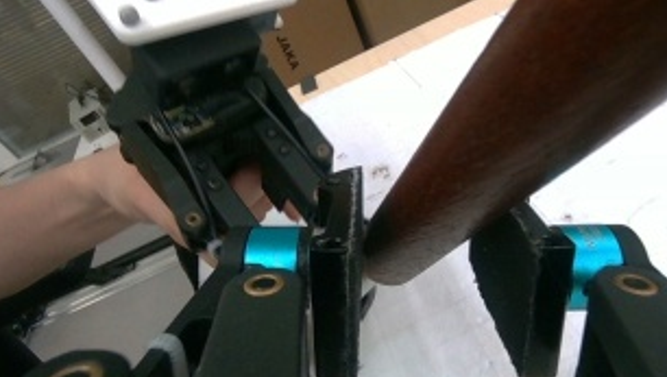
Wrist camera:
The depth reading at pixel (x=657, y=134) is 12.1 inches.
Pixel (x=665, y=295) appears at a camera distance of 2.3 inches.
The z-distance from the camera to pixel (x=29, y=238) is 13.0 inches.
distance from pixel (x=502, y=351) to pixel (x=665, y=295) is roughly 8.1 inches
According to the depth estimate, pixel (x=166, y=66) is 6.4 inches from the camera.
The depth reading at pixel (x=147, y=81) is 7.2 inches.
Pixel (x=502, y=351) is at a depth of 9.6 inches.
